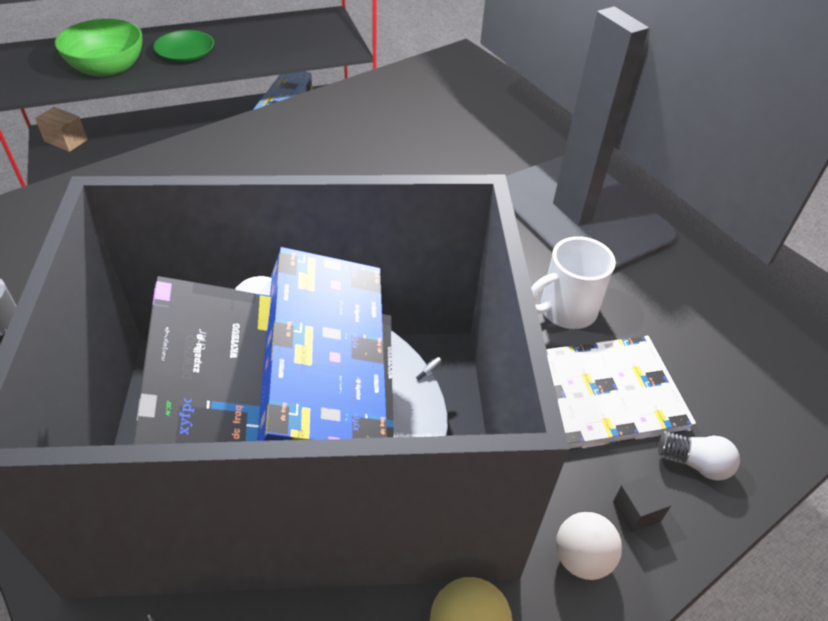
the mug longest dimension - 107 mm
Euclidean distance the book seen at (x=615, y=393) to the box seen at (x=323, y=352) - 361 mm
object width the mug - 67 mm
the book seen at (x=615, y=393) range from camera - 769 mm
